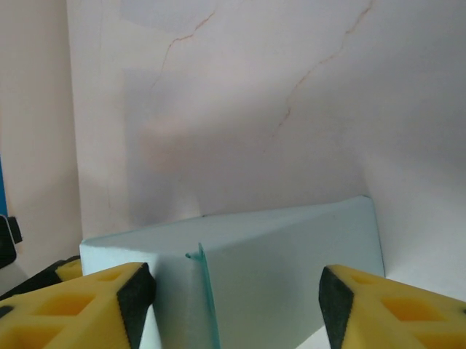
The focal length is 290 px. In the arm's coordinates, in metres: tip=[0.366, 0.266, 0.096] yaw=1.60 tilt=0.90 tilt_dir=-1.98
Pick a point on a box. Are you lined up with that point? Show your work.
Box: pixel (285, 254)
Where the gripper would land if it went straight down: (235, 276)
Error right in the picture ≈ 0.005 m
Error up in the picture ≈ 0.005 m
Picture right, in the arm's axes = (cos(yaw), sin(yaw)) = (cos(1.60), sin(1.60)) = (-0.029, 1.000)
Picture up, in the arm's axes = (-sin(yaw), cos(yaw)) = (-1.000, -0.029)
Move = error right × picture right + error up × picture up = 0.005 × (-0.029, 1.000) + 0.005 × (-1.000, -0.029) = (-0.005, 0.005) m
Target = tip + move = (0.366, 0.266) + (-0.005, 0.005) = (0.361, 0.271) m
Distance to move = √((-0.005)² + 0.005²) = 0.007 m
Lined up (within 0.02 m)? 0.007 < 0.02, so yes
